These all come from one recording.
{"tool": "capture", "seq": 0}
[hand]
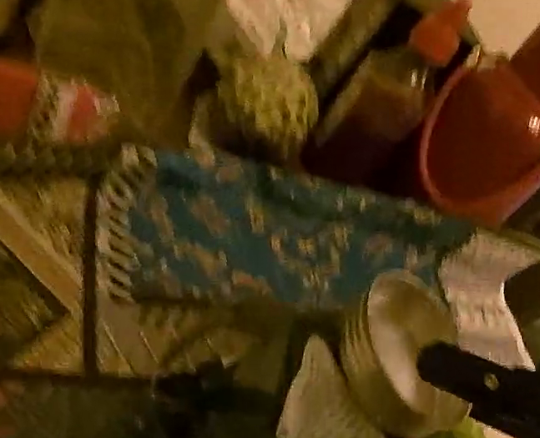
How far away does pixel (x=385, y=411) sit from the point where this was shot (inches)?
7.1
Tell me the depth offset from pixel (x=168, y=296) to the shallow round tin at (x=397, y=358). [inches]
-2.5
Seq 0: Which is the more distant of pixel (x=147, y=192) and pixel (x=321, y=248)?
pixel (x=321, y=248)
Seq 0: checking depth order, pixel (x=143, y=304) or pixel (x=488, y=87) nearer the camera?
pixel (x=143, y=304)
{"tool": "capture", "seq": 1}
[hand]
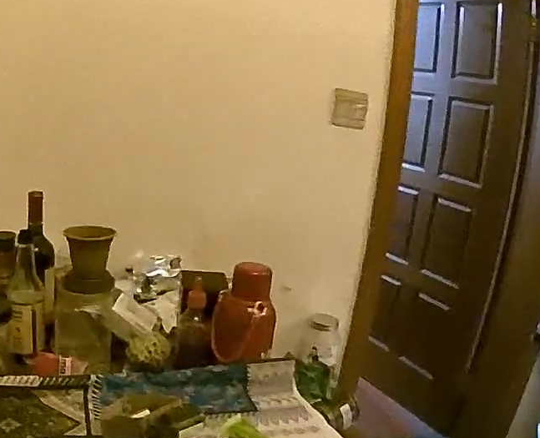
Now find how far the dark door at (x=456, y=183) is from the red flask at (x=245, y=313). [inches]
54.6
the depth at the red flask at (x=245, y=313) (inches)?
30.9
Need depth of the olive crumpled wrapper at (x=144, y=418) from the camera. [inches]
23.8
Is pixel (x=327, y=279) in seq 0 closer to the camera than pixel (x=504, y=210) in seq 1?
yes
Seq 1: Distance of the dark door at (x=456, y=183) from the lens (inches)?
75.0
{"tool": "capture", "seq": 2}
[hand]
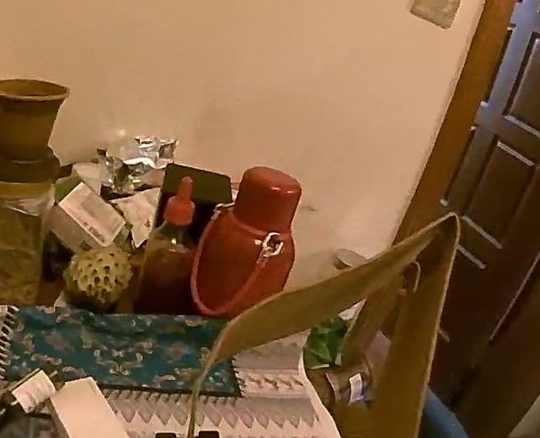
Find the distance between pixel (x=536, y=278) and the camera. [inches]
58.4
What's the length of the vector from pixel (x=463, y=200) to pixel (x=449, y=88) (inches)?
38.0
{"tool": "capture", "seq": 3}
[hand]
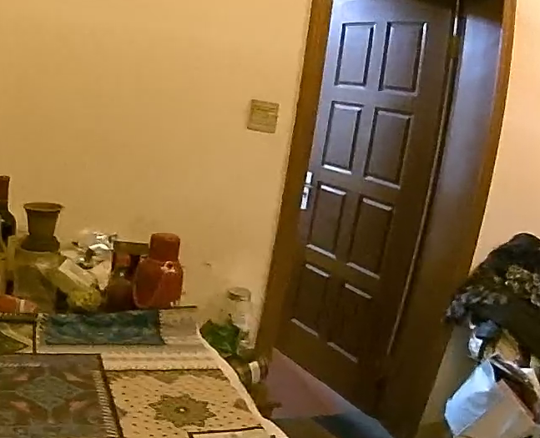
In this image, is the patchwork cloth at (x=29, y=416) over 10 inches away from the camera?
yes
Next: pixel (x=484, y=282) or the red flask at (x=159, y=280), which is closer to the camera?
red flask at (x=159, y=280)
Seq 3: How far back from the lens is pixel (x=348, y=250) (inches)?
91.2
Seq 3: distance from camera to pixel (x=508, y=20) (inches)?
66.0
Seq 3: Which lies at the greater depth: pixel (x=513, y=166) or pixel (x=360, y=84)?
pixel (x=360, y=84)
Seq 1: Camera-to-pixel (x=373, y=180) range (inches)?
47.6
